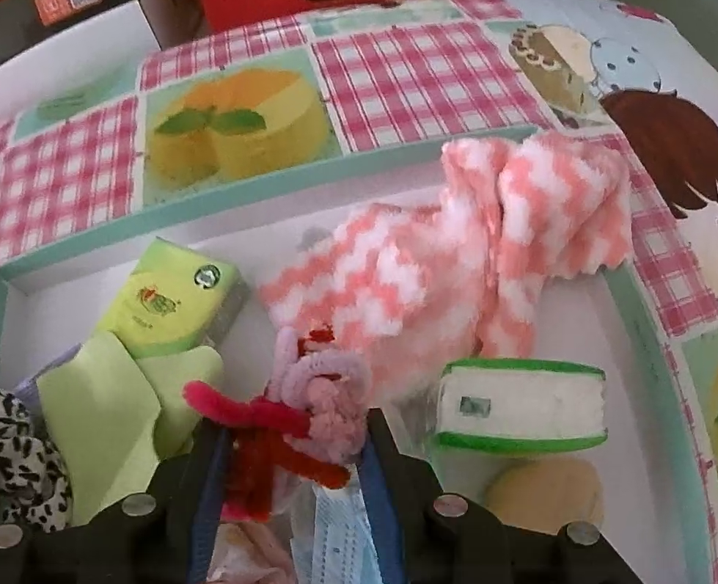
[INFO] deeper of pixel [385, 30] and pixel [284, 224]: Pixel [385, 30].
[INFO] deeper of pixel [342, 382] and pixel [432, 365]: Pixel [432, 365].
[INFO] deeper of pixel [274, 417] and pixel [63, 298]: Pixel [63, 298].
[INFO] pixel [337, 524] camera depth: 13.2cm.
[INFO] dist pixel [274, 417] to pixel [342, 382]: 1.9cm.
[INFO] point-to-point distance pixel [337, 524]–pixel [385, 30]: 29.4cm.
